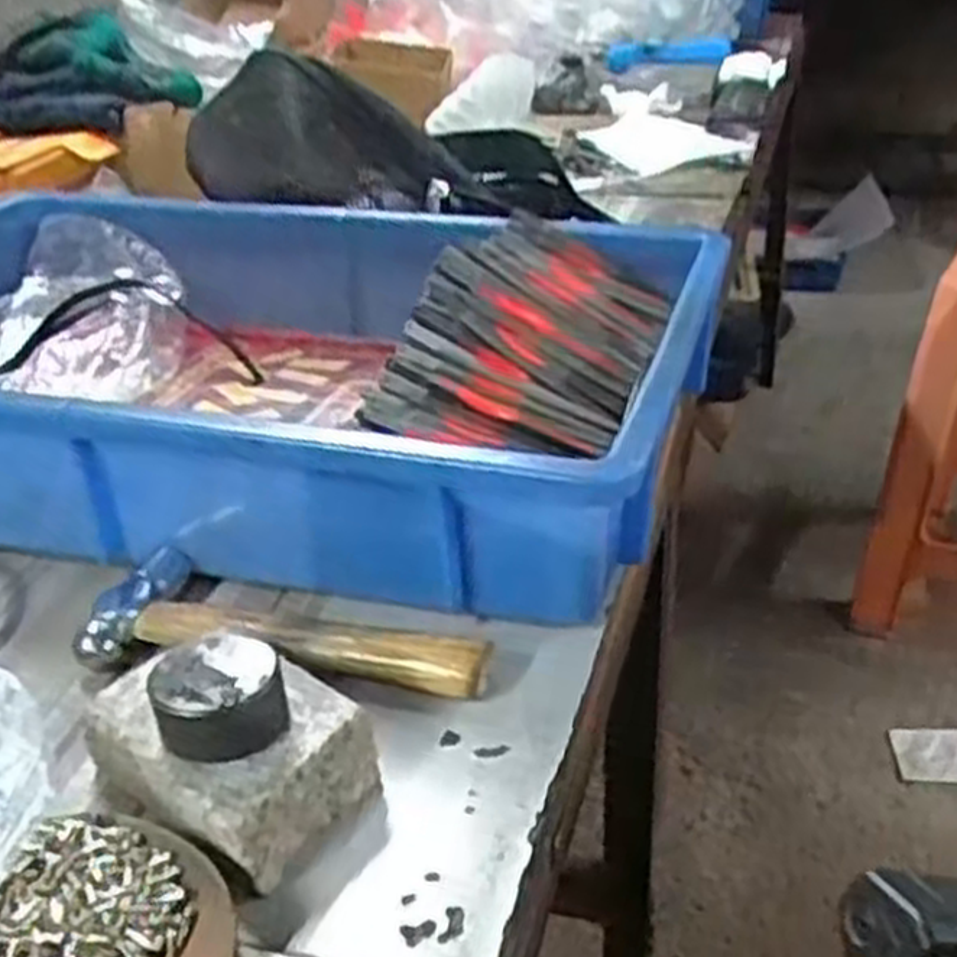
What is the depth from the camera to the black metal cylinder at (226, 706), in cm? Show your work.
Opposite edges: (147, 695), (287, 695)
Physical span parallel to the image plane ≈ 4.2 cm
Span in the image = 287 − 147 = 140 px
Focal length ≈ 1140 px
Distance = focal length × physical span ÷ span in the image = 1140 × 4.2 ÷ 140 = 34.2 cm
